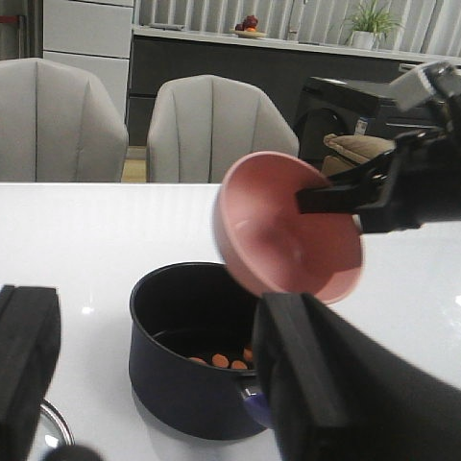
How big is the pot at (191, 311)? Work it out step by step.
Actual size ≈ 17.1 cm
Edges: (188, 262), (199, 436)
Size in pixels = √((199 − 188)² + (436 − 262)²) = 174 px
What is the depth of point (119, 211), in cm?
83.2
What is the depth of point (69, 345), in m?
0.500
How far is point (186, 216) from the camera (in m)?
0.845
